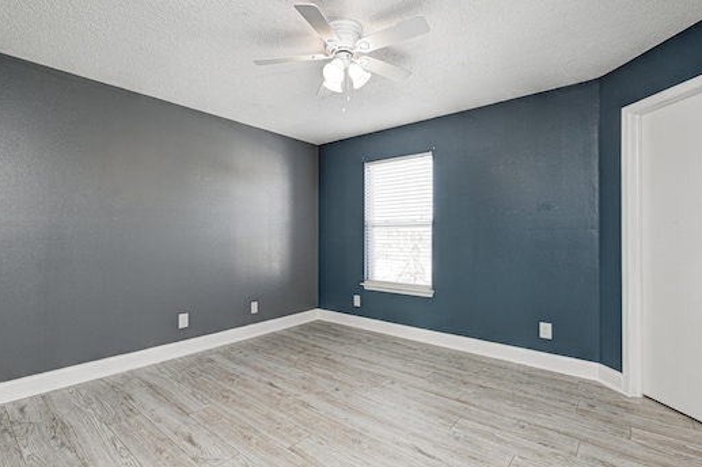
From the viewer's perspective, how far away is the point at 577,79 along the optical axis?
9.72 feet

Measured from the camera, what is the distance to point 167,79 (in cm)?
284

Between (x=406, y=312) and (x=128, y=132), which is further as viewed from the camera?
(x=406, y=312)

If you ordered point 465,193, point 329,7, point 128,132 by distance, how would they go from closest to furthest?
point 329,7, point 128,132, point 465,193

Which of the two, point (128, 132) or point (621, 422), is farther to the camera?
point (128, 132)

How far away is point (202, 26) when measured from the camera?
2.12 meters

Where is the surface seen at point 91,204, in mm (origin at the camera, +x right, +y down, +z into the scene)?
(-2222, -249, 2830)

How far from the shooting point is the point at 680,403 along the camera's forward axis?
2.39m

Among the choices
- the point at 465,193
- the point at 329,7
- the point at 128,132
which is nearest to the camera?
the point at 329,7

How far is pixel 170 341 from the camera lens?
330 centimetres

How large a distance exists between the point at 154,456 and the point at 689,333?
135 inches

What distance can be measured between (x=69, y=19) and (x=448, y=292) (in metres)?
3.79

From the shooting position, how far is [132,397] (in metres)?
2.48

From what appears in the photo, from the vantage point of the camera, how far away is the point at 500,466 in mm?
1811

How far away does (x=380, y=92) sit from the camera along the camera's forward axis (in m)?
3.16

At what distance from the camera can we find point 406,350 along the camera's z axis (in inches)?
141

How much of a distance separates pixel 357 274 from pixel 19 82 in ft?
12.1

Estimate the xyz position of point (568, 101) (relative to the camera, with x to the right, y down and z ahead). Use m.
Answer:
(1.91, -1.17, 3.08)

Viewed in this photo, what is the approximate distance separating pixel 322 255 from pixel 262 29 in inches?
126

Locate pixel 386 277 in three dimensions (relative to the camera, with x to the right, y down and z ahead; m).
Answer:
(0.43, 0.55, 4.27)

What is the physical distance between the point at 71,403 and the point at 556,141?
4426 millimetres

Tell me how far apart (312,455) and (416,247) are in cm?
259
